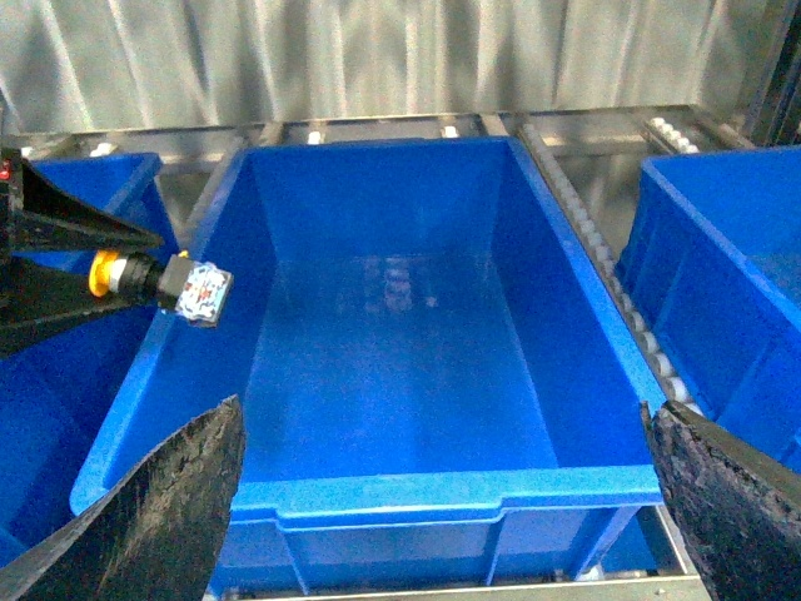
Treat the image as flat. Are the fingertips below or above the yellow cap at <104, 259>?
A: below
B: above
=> A
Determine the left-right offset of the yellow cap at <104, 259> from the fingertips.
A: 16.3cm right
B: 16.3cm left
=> B
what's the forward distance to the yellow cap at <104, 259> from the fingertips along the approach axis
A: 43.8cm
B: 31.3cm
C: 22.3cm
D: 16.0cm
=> D
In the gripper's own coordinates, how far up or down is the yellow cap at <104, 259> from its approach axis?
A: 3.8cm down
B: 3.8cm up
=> A
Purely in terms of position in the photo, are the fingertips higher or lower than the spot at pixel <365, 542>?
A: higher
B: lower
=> A
